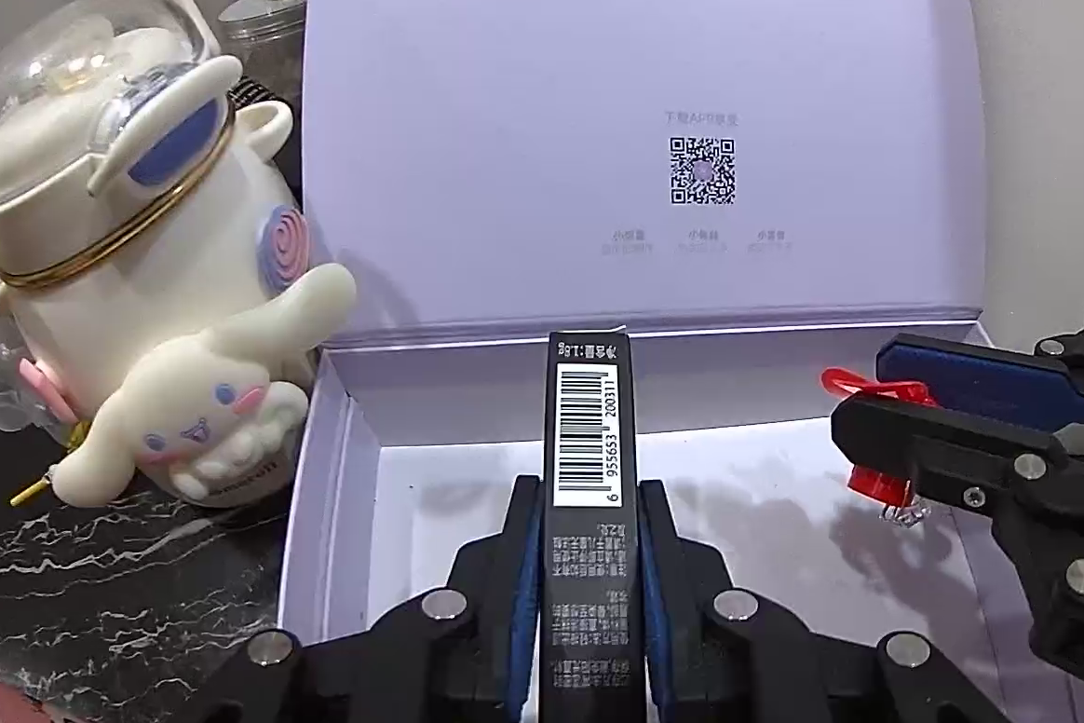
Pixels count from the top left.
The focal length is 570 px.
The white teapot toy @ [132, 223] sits 9.2 cm from the camera.
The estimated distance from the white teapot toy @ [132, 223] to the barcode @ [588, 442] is 10.9 cm.
